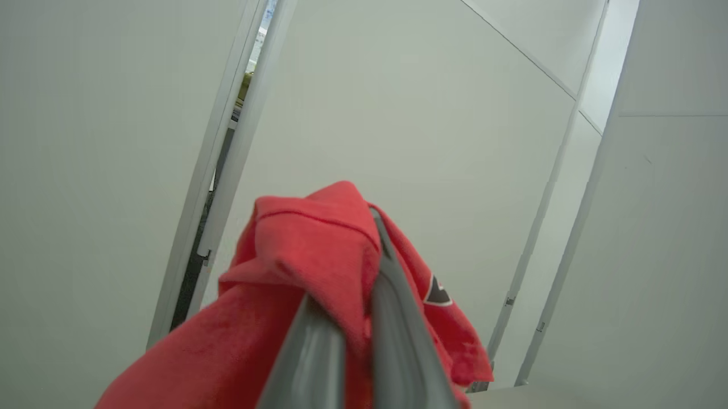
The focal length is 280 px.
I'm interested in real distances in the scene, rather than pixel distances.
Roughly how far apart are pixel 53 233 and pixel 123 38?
33.1cm

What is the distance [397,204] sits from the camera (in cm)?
74.9

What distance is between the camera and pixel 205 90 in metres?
0.49

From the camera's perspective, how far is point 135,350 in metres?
0.52

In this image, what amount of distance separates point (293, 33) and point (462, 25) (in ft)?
1.49

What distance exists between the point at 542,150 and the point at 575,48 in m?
0.37

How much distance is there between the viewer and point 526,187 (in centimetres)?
103.2

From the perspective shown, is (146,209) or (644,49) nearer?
(146,209)

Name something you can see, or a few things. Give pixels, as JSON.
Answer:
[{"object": "red garment", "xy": [306, 249]}]

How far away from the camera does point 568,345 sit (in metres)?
0.82

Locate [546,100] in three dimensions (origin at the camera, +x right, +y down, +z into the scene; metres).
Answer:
(0.659, -0.363, 0.970)

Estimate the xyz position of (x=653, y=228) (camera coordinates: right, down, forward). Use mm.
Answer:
(804, 70, 724)

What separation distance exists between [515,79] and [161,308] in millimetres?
1107

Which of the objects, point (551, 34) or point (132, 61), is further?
point (551, 34)

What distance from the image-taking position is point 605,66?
3.423ft

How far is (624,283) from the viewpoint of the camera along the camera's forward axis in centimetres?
75.4

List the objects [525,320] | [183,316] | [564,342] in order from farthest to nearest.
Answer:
[525,320] → [564,342] → [183,316]

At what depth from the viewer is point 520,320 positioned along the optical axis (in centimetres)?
105.4
